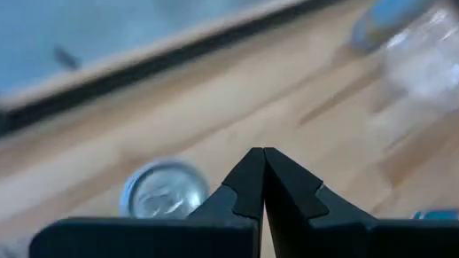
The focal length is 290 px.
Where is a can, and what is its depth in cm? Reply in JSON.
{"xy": [166, 188], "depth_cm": 18.7}
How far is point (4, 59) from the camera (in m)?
1.08
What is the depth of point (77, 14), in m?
1.21
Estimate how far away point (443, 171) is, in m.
0.41
